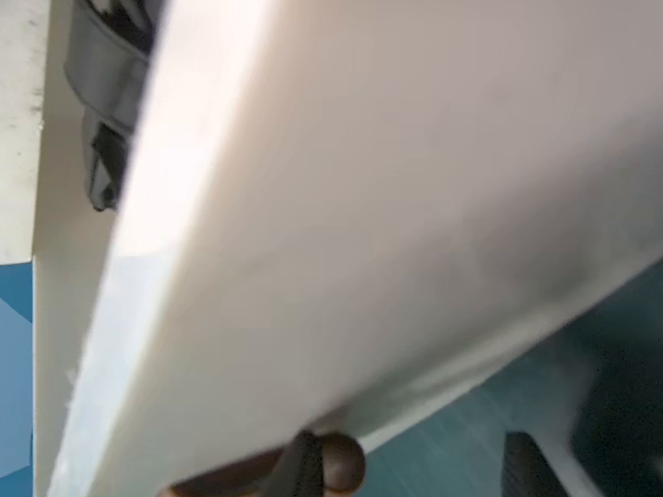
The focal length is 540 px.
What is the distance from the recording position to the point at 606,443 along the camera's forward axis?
0.294 feet

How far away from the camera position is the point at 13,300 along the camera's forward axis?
71.2 centimetres

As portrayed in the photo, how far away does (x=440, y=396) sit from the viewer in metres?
0.115

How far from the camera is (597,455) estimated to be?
3.60 inches

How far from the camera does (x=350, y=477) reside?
0.101 m

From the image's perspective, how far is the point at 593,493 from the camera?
3.64 inches

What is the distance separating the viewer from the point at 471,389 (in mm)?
117
